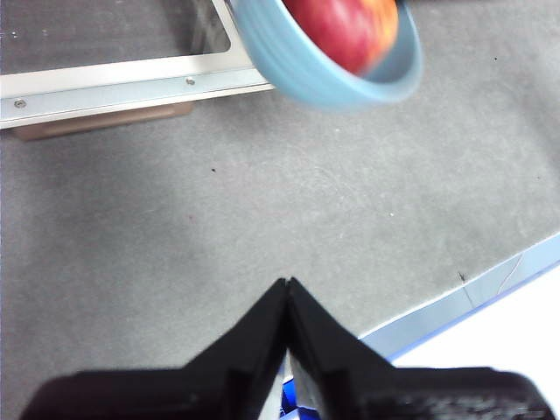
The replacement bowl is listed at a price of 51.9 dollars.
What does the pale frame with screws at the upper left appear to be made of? It appears to be metal.
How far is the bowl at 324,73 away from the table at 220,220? About 0.165 metres
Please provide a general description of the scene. The photo shows a grey, speckled surface, with part of a light blue bowl holding a red and yellow fruit-like object near the top. Part of a framed object with a dark panel is visible at the upper left. The black fingers of a gripper appear at the bottom.
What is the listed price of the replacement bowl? The listed price of the replacement bowl is 51.9 dollars.
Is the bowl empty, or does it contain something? The bowl contains something red and yellow that resembles a fruit.
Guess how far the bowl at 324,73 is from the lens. About 0.217 metres
